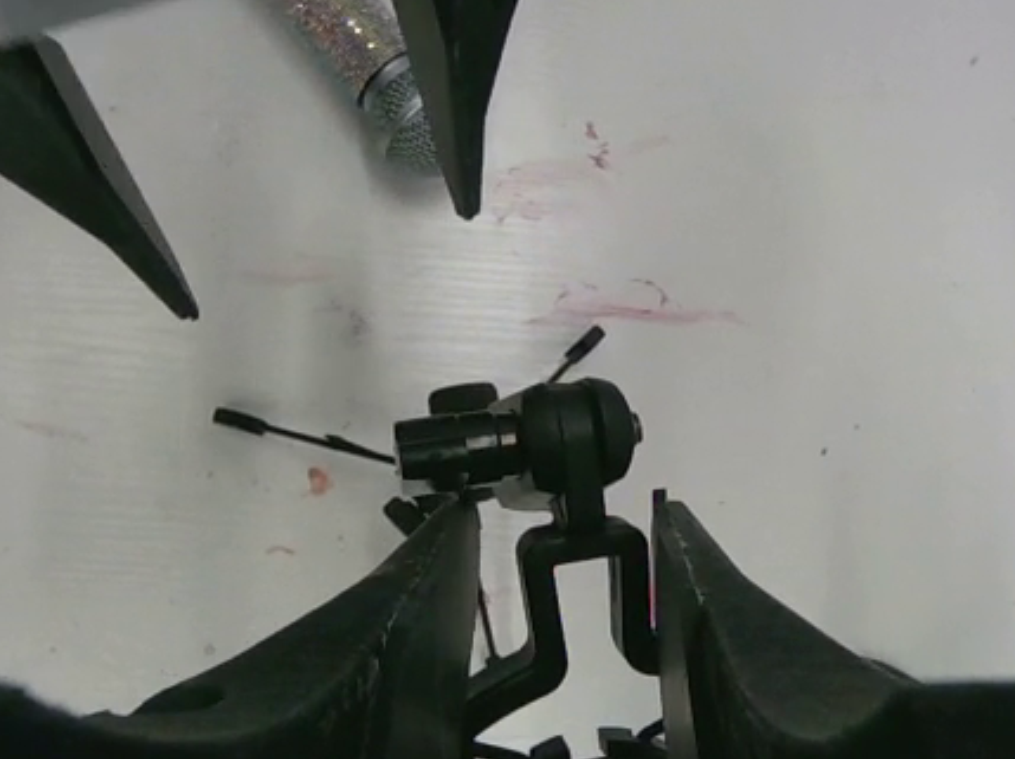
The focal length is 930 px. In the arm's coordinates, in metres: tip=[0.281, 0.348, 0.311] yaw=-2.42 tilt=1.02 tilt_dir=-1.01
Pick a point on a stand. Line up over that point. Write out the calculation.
Stand: at (550, 438)
Going straight down, the gripper lands at: (564, 522)
Error right in the picture ~ -0.004 m
Error up in the picture ~ 0.012 m
Picture right, in the arm's axes = (cos(yaw), sin(yaw)) = (cos(-2.42), sin(-2.42)) = (-0.751, -0.661)
Picture up, in the arm's axes = (-sin(yaw), cos(yaw)) = (0.661, -0.751)
Move = error right * picture right + error up * picture up = -0.004 * (-0.751, -0.661) + 0.012 * (0.661, -0.751) = (0.011, -0.006) m
Target = tip + move = (0.281, 0.348) + (0.011, -0.006) = (0.292, 0.342) m
Distance to move = sqrt(0.011**2 + (-0.006)**2) = 0.013 m
Lined up already (within 0.02 m)? 0.013 < 0.02, so yes
